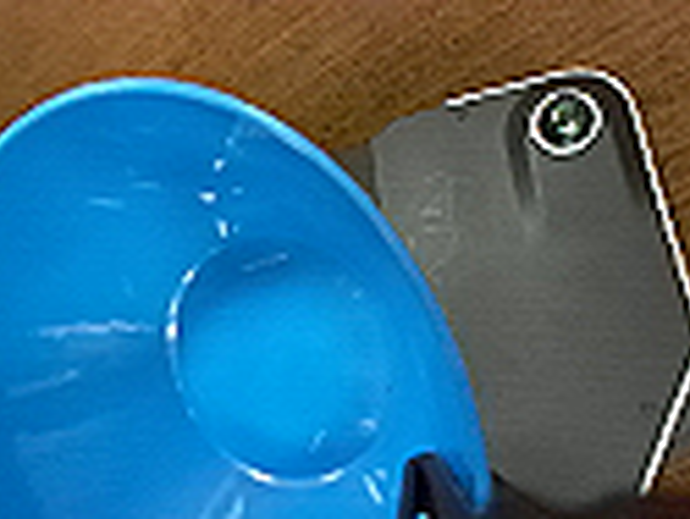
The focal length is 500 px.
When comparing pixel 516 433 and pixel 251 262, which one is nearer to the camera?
pixel 251 262

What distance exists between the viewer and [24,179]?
14.5 cm

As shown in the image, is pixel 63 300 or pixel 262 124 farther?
pixel 63 300

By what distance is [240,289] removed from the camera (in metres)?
0.180

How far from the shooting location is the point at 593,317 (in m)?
0.380

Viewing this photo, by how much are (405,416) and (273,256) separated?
0.228ft

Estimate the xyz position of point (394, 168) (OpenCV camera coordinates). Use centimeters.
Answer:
(4.9, -8.9, 48.5)

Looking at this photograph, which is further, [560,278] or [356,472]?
[560,278]

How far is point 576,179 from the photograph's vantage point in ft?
1.326

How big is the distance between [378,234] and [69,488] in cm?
13.5

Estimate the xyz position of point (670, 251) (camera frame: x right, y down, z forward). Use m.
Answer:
(0.247, -0.006, 0.367)

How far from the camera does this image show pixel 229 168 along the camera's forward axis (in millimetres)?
146

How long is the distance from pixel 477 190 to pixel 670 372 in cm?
20.7

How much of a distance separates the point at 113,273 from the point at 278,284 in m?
0.057

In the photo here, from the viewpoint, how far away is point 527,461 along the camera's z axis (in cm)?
37.9

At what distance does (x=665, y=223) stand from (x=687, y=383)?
4.72 inches

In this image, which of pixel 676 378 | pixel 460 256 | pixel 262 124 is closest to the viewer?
pixel 262 124

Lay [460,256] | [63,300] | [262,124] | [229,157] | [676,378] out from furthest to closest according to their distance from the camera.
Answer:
[460,256]
[676,378]
[63,300]
[229,157]
[262,124]

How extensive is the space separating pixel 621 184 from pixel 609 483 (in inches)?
8.94

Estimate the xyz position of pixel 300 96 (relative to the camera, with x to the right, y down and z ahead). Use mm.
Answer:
(-67, -249, 766)

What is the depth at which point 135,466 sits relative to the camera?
17.3 centimetres

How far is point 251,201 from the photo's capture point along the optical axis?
158mm

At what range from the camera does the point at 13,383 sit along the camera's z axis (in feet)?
0.542
